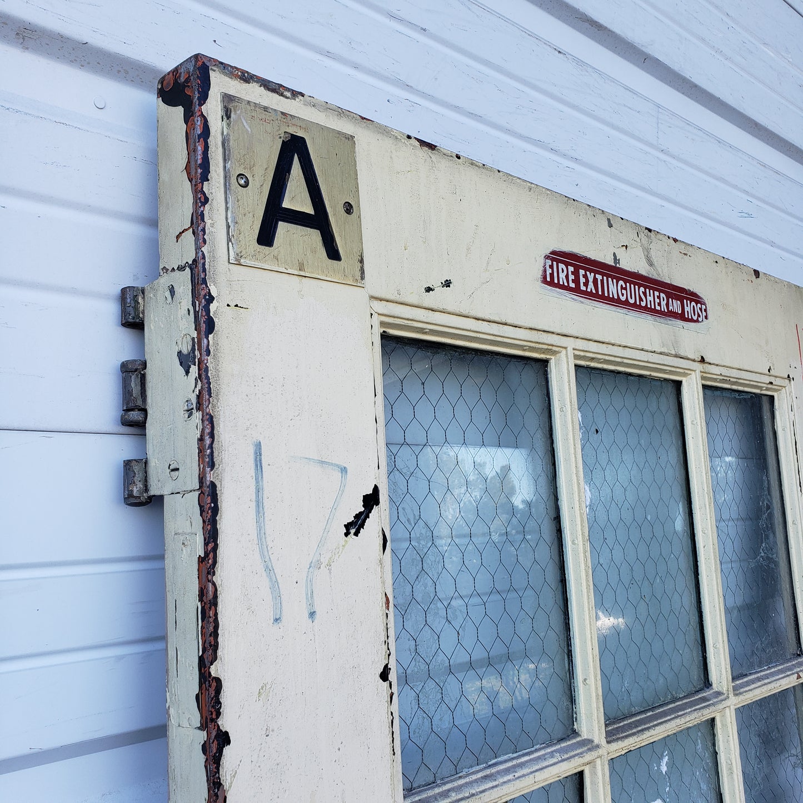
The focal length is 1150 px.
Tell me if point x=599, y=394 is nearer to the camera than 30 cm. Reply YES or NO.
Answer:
NO
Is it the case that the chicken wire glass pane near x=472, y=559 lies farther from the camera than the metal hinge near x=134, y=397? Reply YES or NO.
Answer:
YES
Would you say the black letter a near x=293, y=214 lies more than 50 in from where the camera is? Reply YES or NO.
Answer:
NO
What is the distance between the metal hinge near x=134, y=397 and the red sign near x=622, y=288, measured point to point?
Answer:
Just about 33.8 cm.
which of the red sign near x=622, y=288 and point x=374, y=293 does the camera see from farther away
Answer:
The red sign near x=622, y=288 is further away.
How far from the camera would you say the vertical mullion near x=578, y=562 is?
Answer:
The vertical mullion near x=578, y=562 sits about 70.2 cm away.
